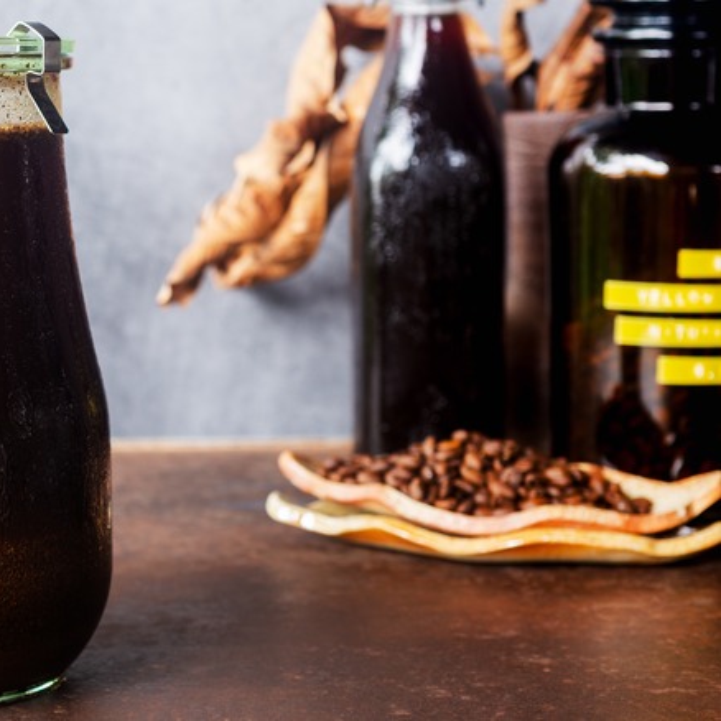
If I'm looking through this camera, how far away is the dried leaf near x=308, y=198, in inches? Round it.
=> It's roughly 53 inches from the lens.
